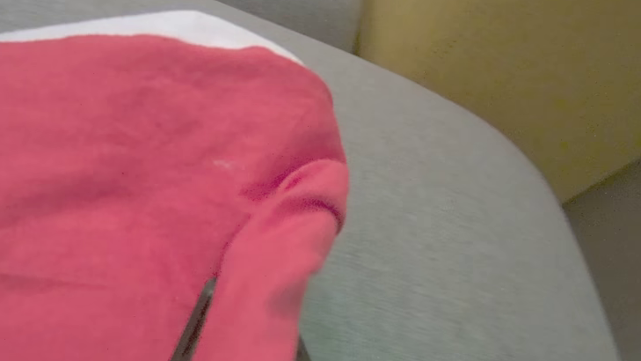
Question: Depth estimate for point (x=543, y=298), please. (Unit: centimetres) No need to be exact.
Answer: approximately 28 centimetres

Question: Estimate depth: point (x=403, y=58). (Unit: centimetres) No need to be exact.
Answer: approximately 46 centimetres

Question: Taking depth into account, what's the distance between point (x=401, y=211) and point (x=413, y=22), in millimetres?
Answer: approximately 253 millimetres

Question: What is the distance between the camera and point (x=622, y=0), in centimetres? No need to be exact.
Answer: approximately 40 centimetres

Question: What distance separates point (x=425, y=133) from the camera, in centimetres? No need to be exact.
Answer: approximately 33 centimetres

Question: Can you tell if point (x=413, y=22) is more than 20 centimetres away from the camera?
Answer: yep

